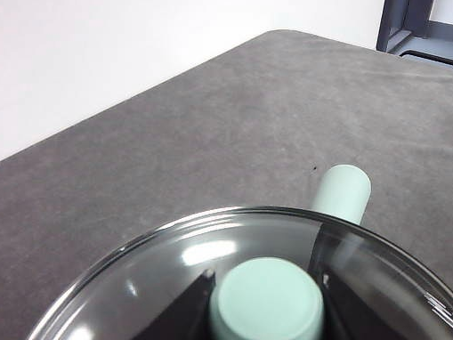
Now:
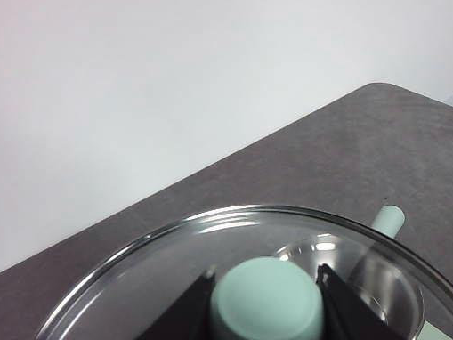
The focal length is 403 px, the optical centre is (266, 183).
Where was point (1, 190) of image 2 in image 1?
out of view
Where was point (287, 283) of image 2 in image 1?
moved
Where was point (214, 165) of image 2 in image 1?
[34, 148]
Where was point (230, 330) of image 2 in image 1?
moved
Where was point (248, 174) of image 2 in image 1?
[95, 155]
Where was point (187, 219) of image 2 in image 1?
moved
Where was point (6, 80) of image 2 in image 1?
out of view
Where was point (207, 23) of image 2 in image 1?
out of view
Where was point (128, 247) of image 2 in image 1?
moved
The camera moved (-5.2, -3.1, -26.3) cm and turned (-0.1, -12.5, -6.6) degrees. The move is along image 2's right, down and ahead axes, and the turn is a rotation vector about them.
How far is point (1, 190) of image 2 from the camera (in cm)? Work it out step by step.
In image 1: out of view, so can't triangulate
Estimated depth ≈ 54.5 cm
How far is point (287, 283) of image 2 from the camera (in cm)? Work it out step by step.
In image 1: it moved, so can't triangulate
Estimated depth ≈ 10.2 cm
